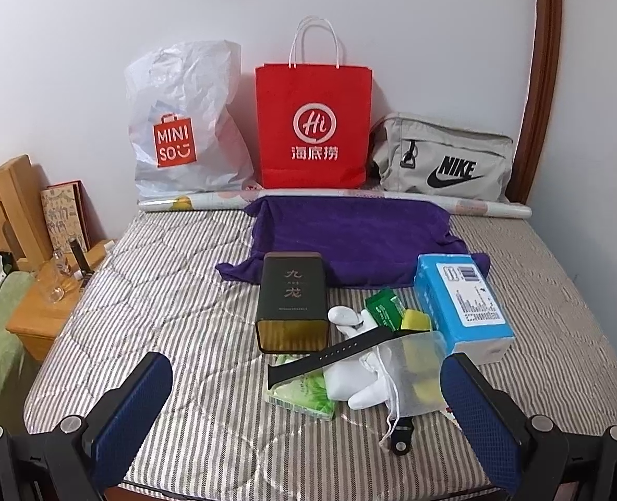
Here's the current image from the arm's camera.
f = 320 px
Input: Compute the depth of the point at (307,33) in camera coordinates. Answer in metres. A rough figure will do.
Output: Around 0.59m.
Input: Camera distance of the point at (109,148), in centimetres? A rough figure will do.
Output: The point at (109,148) sits about 70cm away.
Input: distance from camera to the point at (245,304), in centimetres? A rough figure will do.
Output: Around 43cm.
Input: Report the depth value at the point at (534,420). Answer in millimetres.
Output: Maybe 62mm.
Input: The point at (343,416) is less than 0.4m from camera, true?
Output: yes
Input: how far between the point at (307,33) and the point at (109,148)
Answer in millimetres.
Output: 570mm or so.
